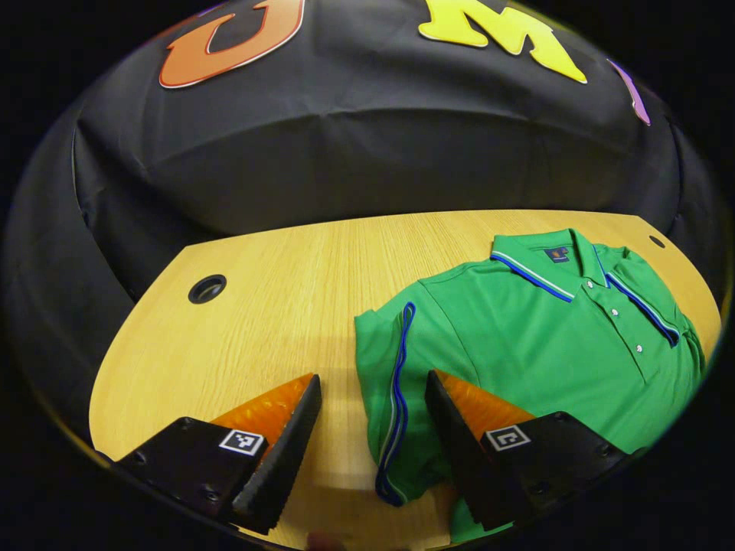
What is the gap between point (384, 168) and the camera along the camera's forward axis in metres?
0.314

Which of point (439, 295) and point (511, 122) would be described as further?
point (511, 122)

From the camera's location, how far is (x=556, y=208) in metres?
0.350

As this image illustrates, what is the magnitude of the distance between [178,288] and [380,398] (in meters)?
0.281

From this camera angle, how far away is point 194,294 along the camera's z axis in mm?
230

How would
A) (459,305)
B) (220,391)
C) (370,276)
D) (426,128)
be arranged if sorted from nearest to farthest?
(220,391)
(459,305)
(370,276)
(426,128)

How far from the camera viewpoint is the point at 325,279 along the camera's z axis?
0.755 ft

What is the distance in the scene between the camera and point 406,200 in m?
0.349

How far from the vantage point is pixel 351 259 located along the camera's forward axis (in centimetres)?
25.7

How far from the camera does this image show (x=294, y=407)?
0.332ft

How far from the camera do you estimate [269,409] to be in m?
0.095

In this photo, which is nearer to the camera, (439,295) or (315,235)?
(439,295)

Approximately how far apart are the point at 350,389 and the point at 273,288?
0.447ft

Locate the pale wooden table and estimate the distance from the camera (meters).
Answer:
(254, 321), 0.187 meters

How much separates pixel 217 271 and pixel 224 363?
0.531 feet

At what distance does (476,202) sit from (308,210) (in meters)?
0.266

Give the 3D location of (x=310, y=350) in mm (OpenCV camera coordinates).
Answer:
(-40, 59, 161)

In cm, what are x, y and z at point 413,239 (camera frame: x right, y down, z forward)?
(5.4, -4.8, 28.3)
